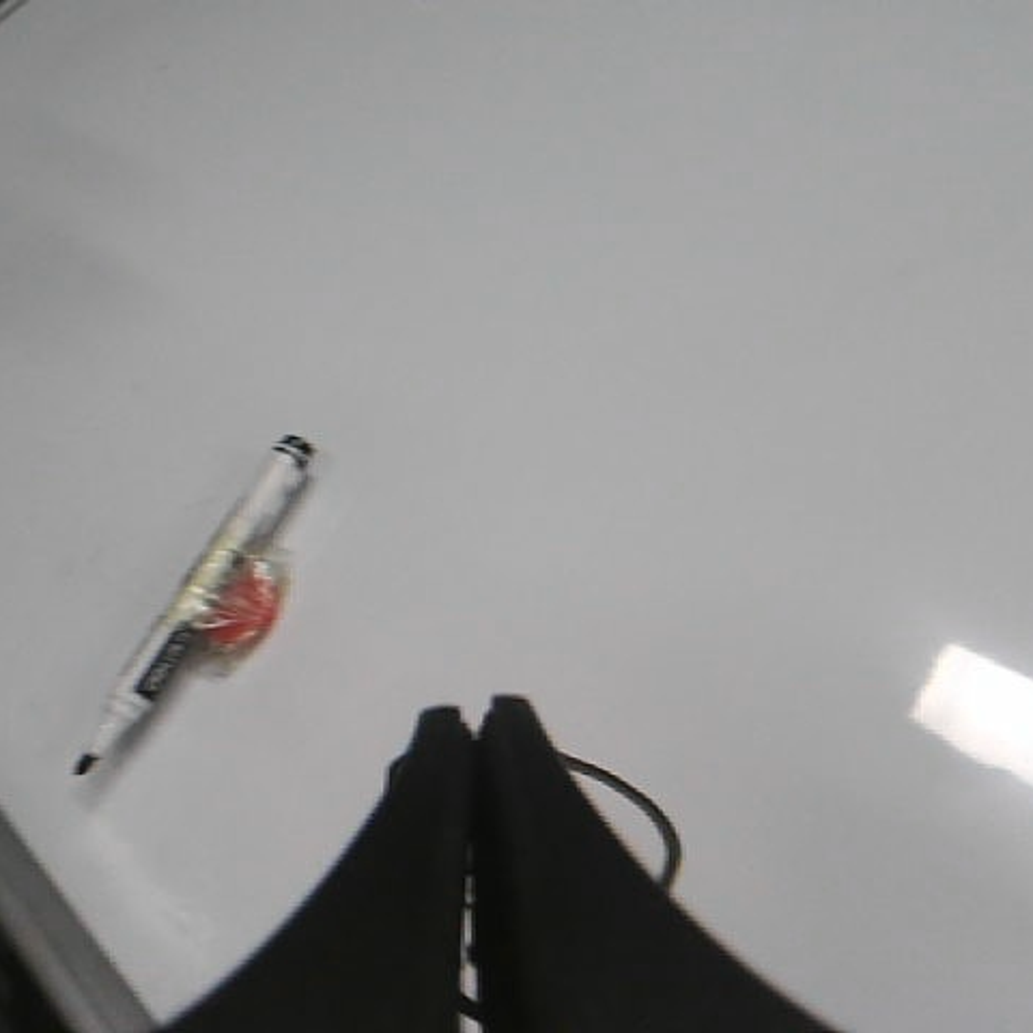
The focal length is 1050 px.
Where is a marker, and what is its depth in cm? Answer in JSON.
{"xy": [222, 607], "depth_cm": 37.2}
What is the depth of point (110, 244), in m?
0.520
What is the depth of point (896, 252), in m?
0.377
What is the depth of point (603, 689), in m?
0.333
